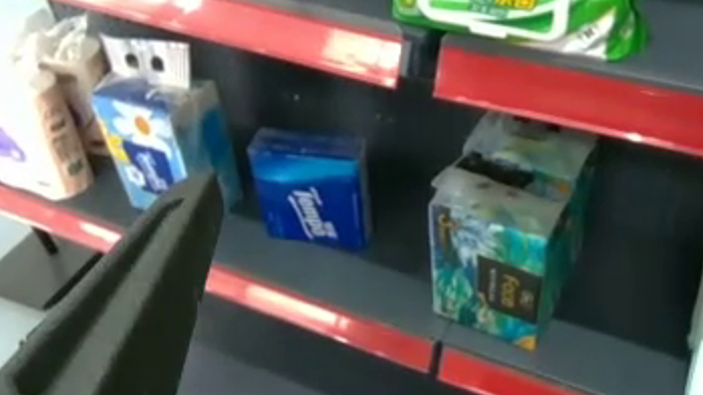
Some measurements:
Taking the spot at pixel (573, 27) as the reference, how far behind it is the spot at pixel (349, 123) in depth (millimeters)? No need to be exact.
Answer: Approximately 544 mm
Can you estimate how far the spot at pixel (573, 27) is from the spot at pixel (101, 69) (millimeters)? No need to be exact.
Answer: Approximately 705 mm
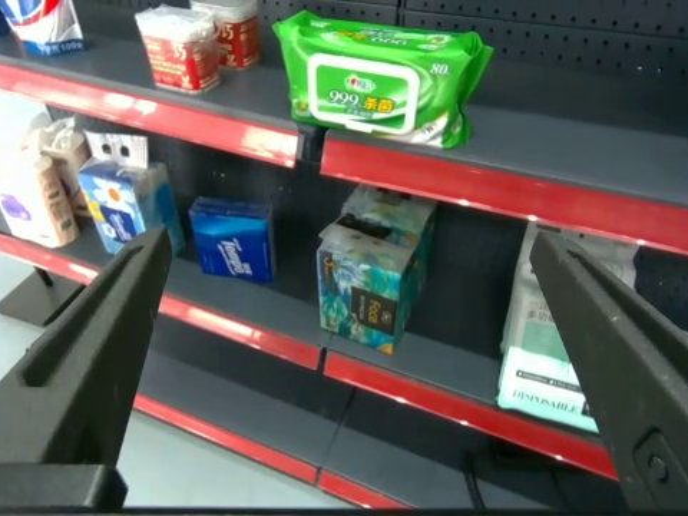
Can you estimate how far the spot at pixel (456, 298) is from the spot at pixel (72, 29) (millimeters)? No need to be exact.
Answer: Approximately 744 mm
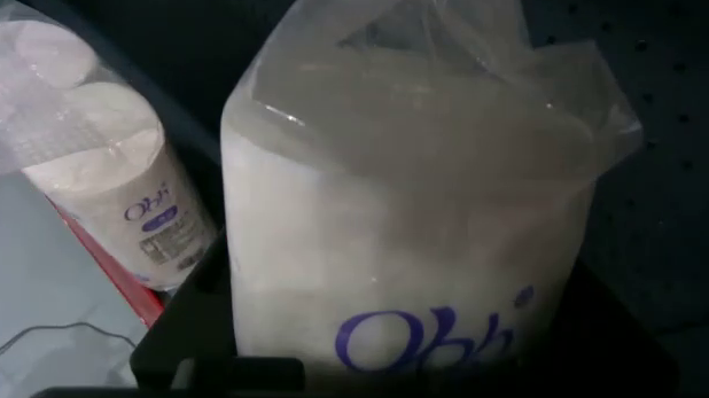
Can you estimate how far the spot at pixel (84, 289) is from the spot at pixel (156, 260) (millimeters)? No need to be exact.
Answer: Approximately 1123 mm
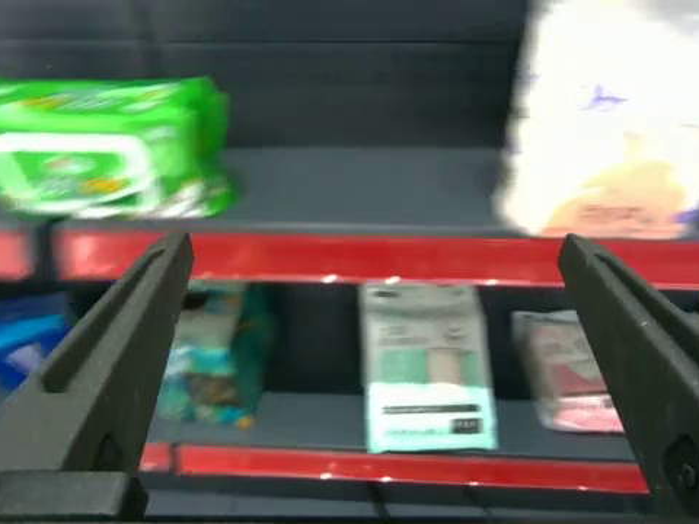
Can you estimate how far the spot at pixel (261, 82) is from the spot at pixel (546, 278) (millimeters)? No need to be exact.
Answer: Approximately 420 mm
